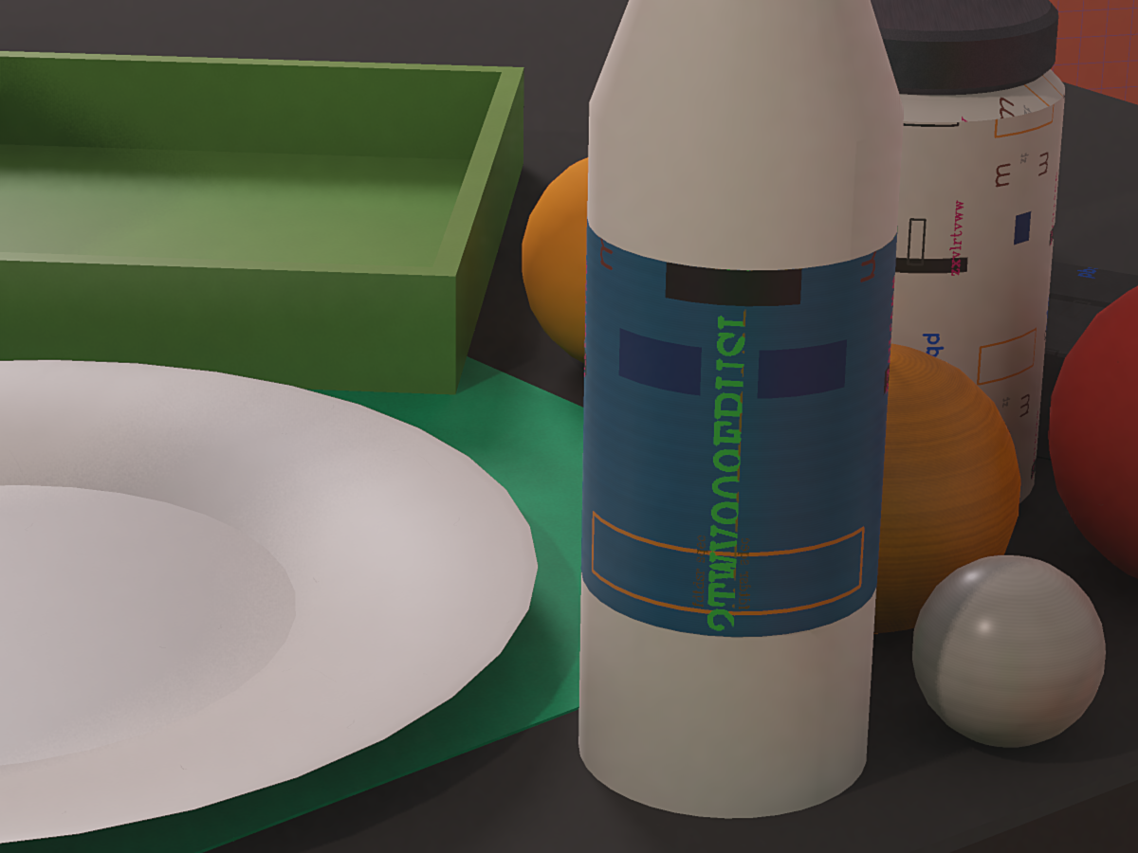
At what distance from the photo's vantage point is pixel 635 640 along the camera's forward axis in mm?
570

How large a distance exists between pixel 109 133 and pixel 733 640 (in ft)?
1.61

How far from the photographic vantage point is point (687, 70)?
52.9 cm

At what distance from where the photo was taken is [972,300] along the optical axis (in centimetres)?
67.7

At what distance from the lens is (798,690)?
0.57 metres

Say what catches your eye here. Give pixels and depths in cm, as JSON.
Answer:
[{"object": "ball", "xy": [1008, 651], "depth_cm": 58.4}]

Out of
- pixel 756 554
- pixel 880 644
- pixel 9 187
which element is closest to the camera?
pixel 756 554

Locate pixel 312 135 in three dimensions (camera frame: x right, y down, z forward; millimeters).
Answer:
(-87, -99, 989)

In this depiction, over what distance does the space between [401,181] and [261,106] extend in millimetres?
61

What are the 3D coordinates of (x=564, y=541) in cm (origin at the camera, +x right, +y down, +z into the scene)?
(-0.1, 2.8, 70.0)

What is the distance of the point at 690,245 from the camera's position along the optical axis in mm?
535

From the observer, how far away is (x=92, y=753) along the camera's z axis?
1.925ft

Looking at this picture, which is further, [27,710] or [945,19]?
[945,19]

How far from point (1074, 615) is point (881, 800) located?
0.179ft

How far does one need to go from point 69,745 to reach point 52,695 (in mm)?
23

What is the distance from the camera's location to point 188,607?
65.4 cm

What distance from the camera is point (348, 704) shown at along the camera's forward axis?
1.936 ft

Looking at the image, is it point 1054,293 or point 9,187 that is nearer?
point 1054,293
